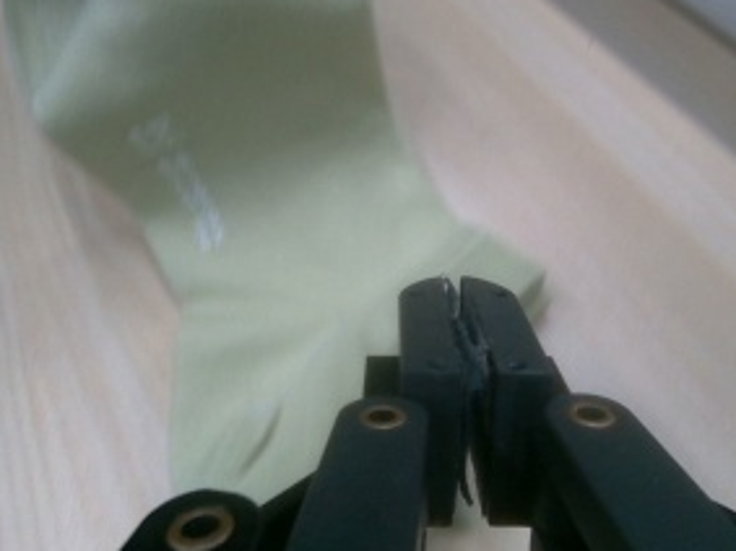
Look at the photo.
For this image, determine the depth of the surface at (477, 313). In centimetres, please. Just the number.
8.4
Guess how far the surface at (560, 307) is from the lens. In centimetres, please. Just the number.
14.4
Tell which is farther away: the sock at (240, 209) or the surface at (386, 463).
sock at (240, 209)
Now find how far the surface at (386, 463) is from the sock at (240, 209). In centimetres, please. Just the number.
10.7
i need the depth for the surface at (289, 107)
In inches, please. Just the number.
5.7
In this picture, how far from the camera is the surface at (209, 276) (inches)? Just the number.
5.9
